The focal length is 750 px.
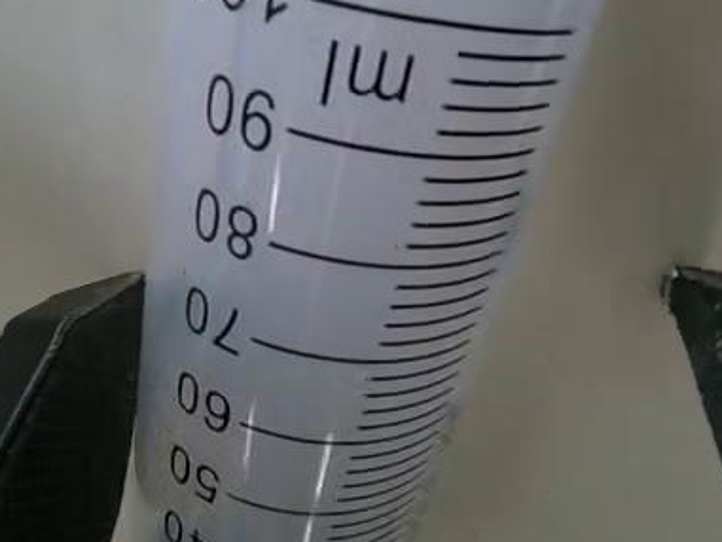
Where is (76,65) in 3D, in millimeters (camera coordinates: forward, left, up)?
(90, 35, 25)

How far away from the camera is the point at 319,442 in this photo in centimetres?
7.6

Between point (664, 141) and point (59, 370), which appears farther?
point (664, 141)

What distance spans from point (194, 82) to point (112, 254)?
43 mm

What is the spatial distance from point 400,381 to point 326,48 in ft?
0.11

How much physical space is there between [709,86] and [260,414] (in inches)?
2.56

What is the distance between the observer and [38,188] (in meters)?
0.10

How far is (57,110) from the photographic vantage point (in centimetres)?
9.2

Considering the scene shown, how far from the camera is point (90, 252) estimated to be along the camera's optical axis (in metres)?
0.10

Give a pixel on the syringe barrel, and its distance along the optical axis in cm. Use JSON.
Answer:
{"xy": [385, 167], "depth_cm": 6.4}

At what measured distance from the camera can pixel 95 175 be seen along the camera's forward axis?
97 mm

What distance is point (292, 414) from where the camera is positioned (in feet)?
0.24

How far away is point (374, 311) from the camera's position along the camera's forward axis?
0.229 feet

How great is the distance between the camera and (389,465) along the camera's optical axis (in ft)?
0.26

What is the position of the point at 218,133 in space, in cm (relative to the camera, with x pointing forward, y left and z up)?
(6.7, 1.3, 1.2)

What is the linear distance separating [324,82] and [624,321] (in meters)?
0.06

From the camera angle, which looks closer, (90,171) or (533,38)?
(533,38)
